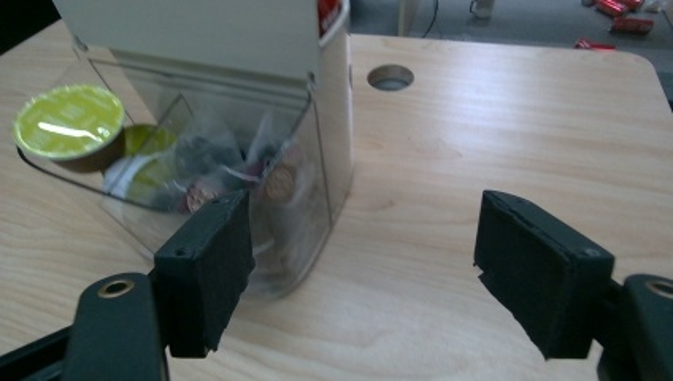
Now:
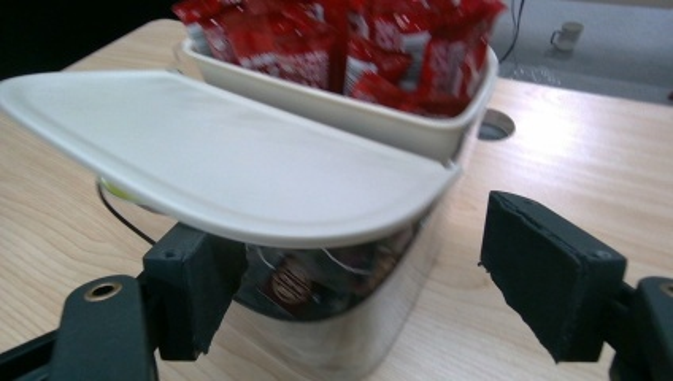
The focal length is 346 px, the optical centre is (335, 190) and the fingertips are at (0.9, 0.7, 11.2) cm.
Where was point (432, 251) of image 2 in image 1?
[341, 183]
